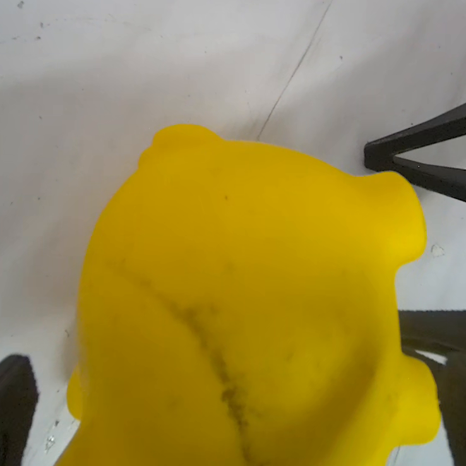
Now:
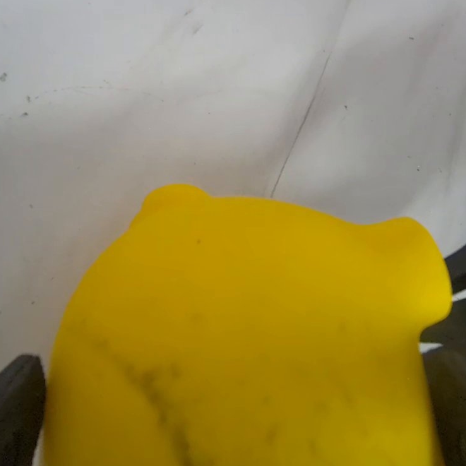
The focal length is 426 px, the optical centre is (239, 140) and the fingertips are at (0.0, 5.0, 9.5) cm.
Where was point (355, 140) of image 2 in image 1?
[350, 89]
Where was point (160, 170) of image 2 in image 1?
[160, 99]
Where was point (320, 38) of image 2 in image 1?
out of view
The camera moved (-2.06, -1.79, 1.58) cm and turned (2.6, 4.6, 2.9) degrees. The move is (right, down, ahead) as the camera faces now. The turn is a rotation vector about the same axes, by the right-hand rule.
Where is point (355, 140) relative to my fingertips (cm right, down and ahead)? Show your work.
Same point in image 1: (350, 89)
Lens distortion: small
Corrected for the turn = (350, 89) rotated by (-2.6, -4.6, -2.9) degrees = (312, 105)
Shift in x = 312 - 355 = -43 px
Pixels from centre = 312 - 239 = 73 px
Depth = (focal length · move right - pixels from centre · move ahead) / shift = (426 · (-2.06) - 73 · 1.58) / (-43) = (-877.56 - 115.34) / (-43) = -992.9 / (-43) = 23.1 cm
Right of the camera = (x - centre x) · depth / focal length = (355 - 239) · 23.1 / 426 = 6.3 cm
Down from the camera = (y - centre y) · depth / focal length = (140 - 140) · 23.1 / 426 = 0.0 cm
Offset = (right, down, depth) - fingertips = (6.3, 0.0, 23.1) - (0.0, 5.0, 9.5) = (6.3, -5.0, 13.6) cm
Between the fingers? no
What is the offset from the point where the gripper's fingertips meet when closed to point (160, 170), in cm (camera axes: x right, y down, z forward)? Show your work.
Same point in image 1: (160, 99)
Lens distortion: small, but non-square pixels can throw off triangulation
Depth by eye ≈ 17.2 cm
Right of the camera = (x - centre x) · depth / focal length = (160 - 239) · 17.2 / 426 = -3.2 cm
Down from the camera = (y - centre y) · depth / focal length = (170 - 140) · 17.2 / 426 = 1.2 cm
Offset = (right, down, depth) - fingertips = (-3.2, 1.2, 17.2) - (0.0, 5.0, 9.5) = (-3.2, -3.8, 7.7) cm
Between the fingers? no
